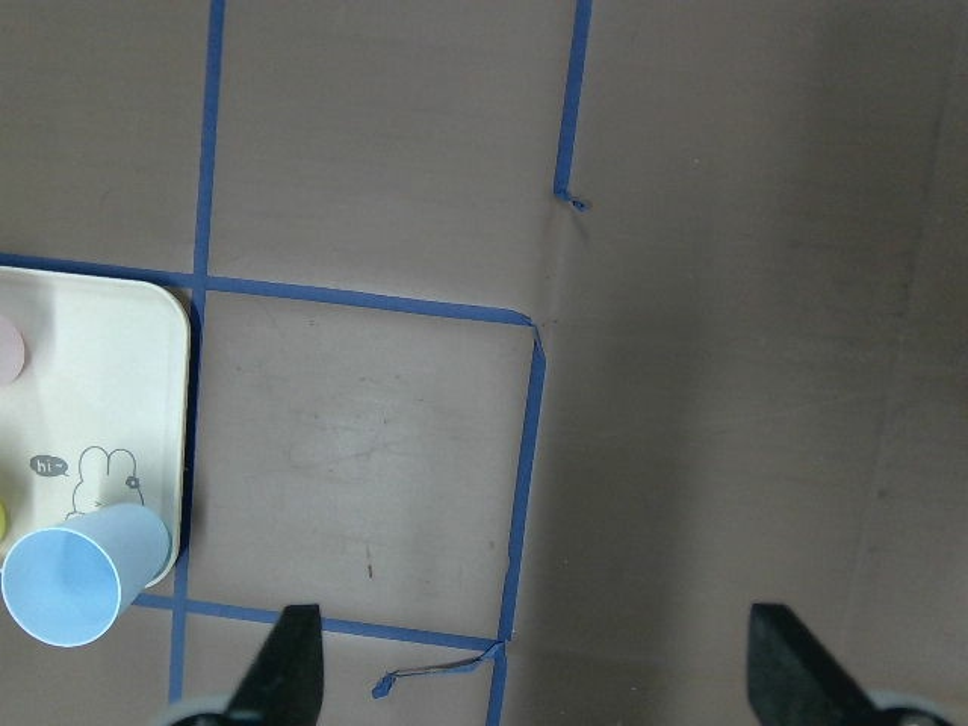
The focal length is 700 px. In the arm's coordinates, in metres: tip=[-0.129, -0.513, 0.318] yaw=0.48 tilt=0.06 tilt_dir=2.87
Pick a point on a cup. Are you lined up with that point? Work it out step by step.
Cup: at (76, 573)
Spot straight below the gripper: (528, 413)
Error right in the image: about -0.312 m
Error up in the image: about -0.104 m
Image right, in the arm's axes = (cos(yaw), sin(yaw)) = (cos(0.48), sin(0.48)) = (0.887, 0.462)
Image up, in the arm's axes = (-sin(yaw), cos(yaw)) = (-0.462, 0.887)
Move = error right * image right + error up * image up = -0.312 * (0.887, 0.462) + (-0.104) * (-0.462, 0.887) = (-0.229, -0.236) m
Goal = tip + move = (-0.129, -0.513) + (-0.229, -0.236) = (-0.358, -0.749) m
Length of the move = sqrt((-0.229)^2 + (-0.236)^2) = 0.329 m
Lined up (within 0.02 m)? 0.329 >= 0.02, so no
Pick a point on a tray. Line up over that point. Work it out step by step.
Tray: at (93, 415)
Spot straight below the gripper: (528, 413)
Error right in the image: about -0.310 m
Error up in the image: about 0.002 m
Image right, in the arm's axes = (cos(yaw), sin(yaw)) = (cos(0.48), sin(0.48)) = (0.887, 0.462)
Image up, in the arm's axes = (-sin(yaw), cos(yaw)) = (-0.462, 0.887)
Move = error right * image right + error up * image up = -0.310 * (0.887, 0.462) + 0.002 * (-0.462, 0.887) = (-0.276, -0.141) m
Goal = tip + move = (-0.129, -0.513) + (-0.276, -0.141) = (-0.405, -0.654) m
Length of the move = sqrt((-0.276)^2 + (-0.141)^2) = 0.310 m
Lined up before the move (within 0.02 m)? 0.310 >= 0.02, so no
